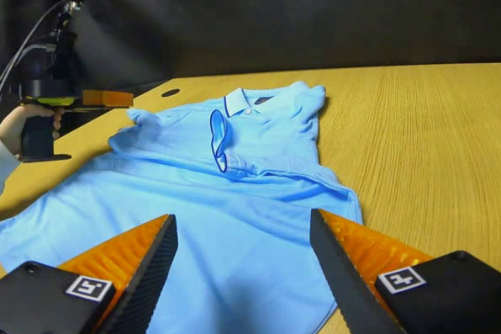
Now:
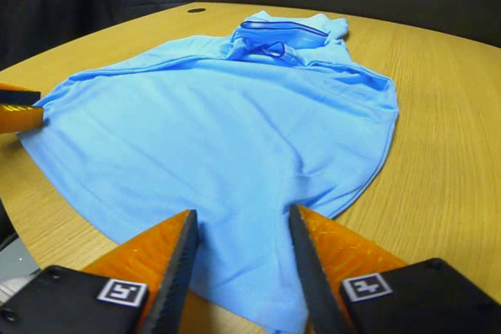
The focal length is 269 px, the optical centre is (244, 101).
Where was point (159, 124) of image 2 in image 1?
hidden
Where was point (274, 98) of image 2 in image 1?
[223, 235]
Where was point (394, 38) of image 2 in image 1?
[384, 91]
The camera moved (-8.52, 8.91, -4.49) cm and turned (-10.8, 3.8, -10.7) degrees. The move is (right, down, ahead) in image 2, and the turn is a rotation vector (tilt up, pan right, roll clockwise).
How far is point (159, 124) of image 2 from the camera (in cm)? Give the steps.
Same point in image 1: hidden, so can't triangulate
Depth ≈ 24.3 cm
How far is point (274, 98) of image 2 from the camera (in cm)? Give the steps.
Same point in image 1: (223, 235)
Lens distortion: too large to triangulate
Depth ≈ 27.5 cm
